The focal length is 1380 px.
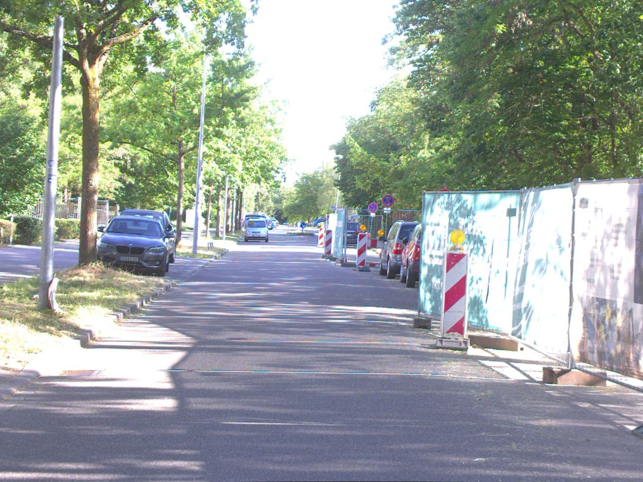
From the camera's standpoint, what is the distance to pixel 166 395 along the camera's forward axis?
11923 mm

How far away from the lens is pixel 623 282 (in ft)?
40.7

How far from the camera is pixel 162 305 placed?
2389 cm

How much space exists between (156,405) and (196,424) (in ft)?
3.84

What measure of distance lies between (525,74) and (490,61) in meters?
1.77

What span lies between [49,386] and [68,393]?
562 millimetres

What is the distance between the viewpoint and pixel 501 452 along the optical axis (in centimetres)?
928

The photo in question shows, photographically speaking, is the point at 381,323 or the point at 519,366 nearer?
the point at 519,366

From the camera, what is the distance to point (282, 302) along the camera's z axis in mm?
25358

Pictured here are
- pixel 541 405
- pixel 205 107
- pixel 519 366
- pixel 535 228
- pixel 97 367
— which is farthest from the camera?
pixel 205 107

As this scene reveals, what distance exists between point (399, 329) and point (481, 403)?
7798mm

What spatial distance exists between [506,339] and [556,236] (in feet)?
8.41

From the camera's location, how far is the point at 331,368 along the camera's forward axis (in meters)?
14.2

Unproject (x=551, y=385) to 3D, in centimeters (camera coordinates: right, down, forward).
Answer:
(225, 141, 1346)

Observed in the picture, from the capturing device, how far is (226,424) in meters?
10.3

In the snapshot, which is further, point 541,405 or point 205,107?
point 205,107

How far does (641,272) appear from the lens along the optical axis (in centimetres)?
1195

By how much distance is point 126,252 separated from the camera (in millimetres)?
33562

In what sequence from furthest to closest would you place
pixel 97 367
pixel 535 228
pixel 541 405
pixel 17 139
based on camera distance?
1. pixel 17 139
2. pixel 535 228
3. pixel 97 367
4. pixel 541 405

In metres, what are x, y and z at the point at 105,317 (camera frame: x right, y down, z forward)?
(-2.90, 1.02, 18.57)

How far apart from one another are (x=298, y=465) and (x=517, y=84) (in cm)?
2601

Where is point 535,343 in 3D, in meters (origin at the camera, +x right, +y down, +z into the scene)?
(2.50, 1.19, 16.06)

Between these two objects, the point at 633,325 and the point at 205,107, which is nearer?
the point at 633,325
